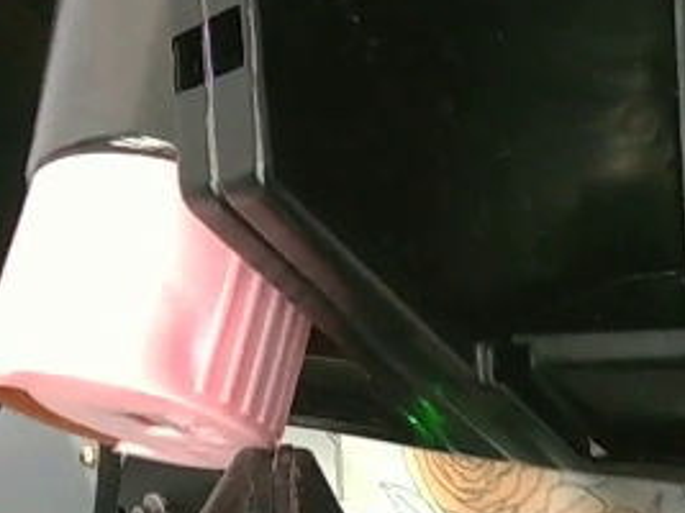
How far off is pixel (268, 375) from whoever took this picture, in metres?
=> Approx. 0.137 metres
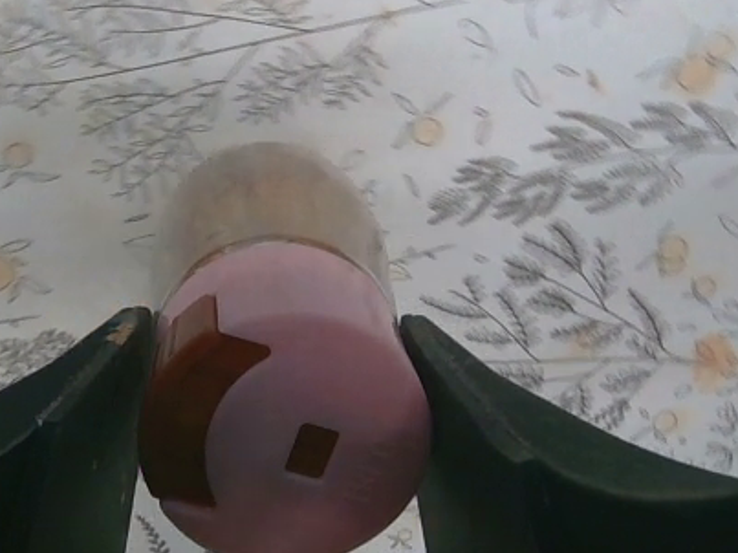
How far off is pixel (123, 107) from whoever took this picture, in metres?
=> Approx. 0.216 metres
